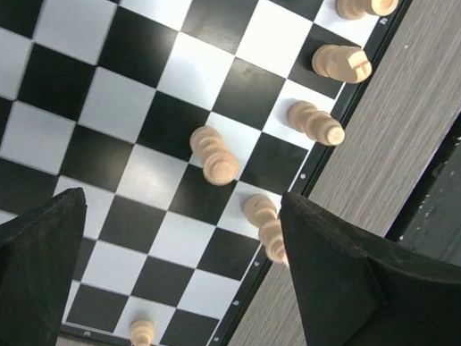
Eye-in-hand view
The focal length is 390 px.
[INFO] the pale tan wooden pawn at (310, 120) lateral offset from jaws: right by 64 mm
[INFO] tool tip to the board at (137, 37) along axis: 85 mm
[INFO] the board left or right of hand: left
